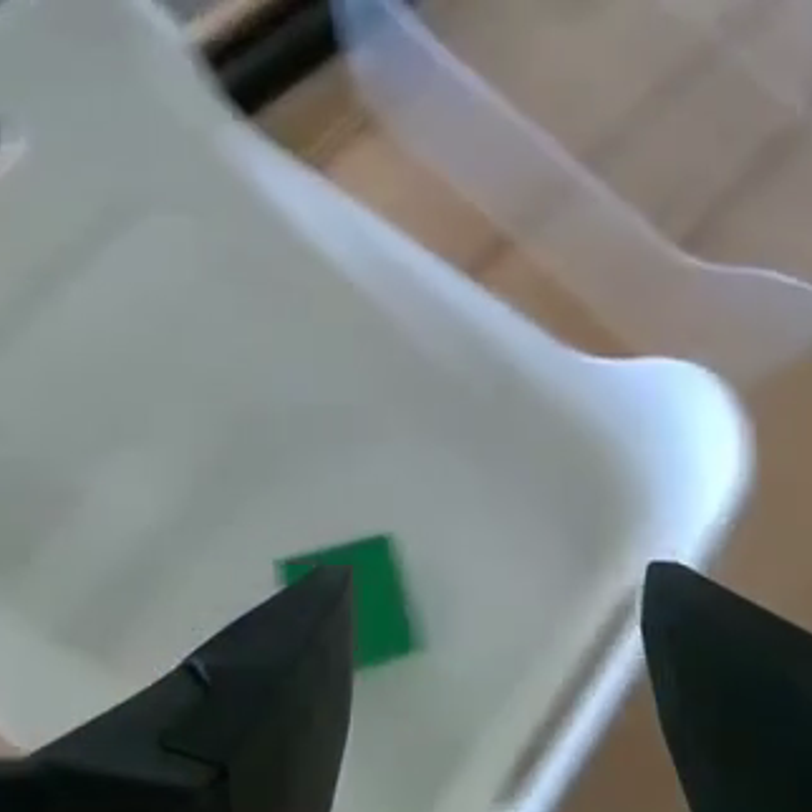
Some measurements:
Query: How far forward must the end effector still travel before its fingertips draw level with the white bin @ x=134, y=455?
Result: ~128 millimetres
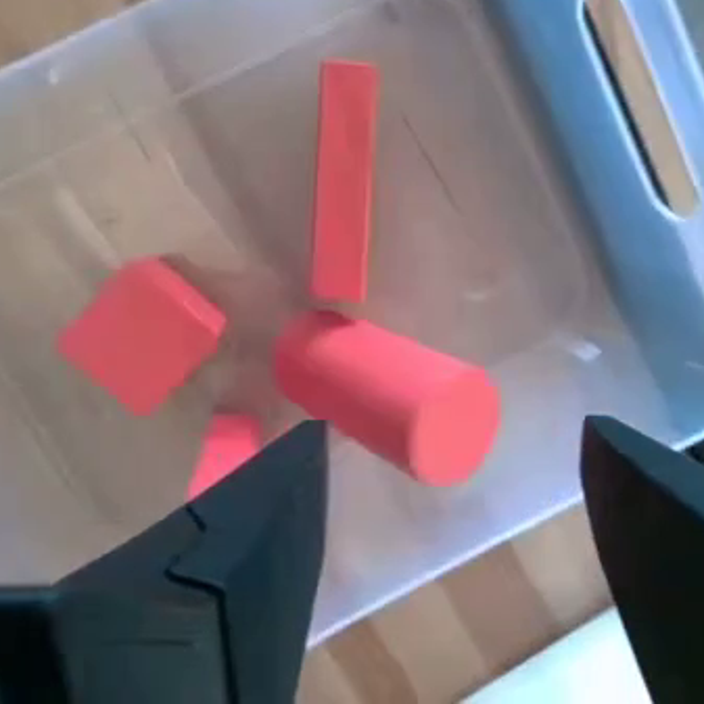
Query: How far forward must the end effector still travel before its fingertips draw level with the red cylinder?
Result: ~46 millimetres
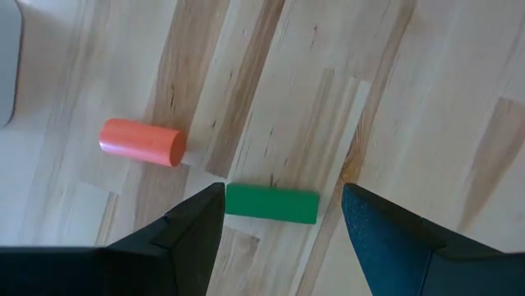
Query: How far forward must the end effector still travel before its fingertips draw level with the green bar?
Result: ~89 millimetres
